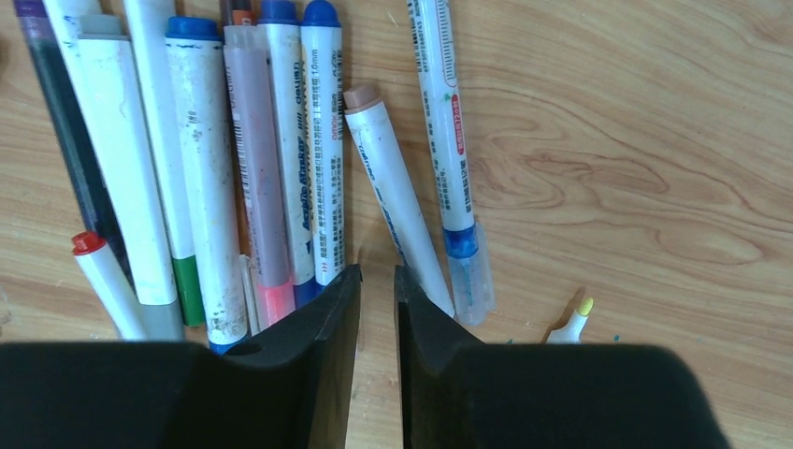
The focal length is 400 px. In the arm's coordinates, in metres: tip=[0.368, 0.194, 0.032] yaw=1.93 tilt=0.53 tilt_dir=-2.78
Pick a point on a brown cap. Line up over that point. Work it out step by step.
Brown cap: pixel (362, 97)
Going straight down, the gripper lands at: (377, 266)
Error right in the image ≈ -0.003 m
Error up in the image ≈ 0.062 m
Image right, in the arm's axes = (cos(yaw), sin(yaw)) = (cos(1.93), sin(1.93)) = (-0.352, 0.936)
Image up, in the arm's axes = (-sin(yaw), cos(yaw)) = (-0.936, -0.352)
Move = error right * image right + error up * image up = -0.003 * (-0.352, 0.936) + 0.062 * (-0.936, -0.352) = (-0.057, -0.025) m
Target = tip + move = (0.368, 0.194) + (-0.057, -0.025) = (0.311, 0.169) m
Length of the move = sqrt((-0.057)^2 + (-0.025)^2) = 0.062 m
Lined up before the move (within 0.02 m)? 0.062 >= 0.02, so no
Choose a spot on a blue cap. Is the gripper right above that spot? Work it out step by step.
Blue cap: pixel (194, 28)
Going straight down, the gripper lands at: (377, 266)
Error right in the image ≈ -0.050 m
Error up in the image ≈ 0.082 m
Image right, in the arm's axes = (cos(yaw), sin(yaw)) = (cos(1.93), sin(1.93)) = (-0.352, 0.936)
Image up, in the arm's axes = (-sin(yaw), cos(yaw)) = (-0.936, -0.352)
Move = error right * image right + error up * image up = -0.050 * (-0.352, 0.936) + 0.082 * (-0.936, -0.352) = (-0.059, -0.076) m
Target = tip + move = (0.368, 0.194) + (-0.059, -0.076) = (0.309, 0.118) m
Length of the move = sqrt((-0.059)^2 + (-0.076)^2) = 0.096 m
Lined up (within 0.02 m)? 0.096 >= 0.02, so no
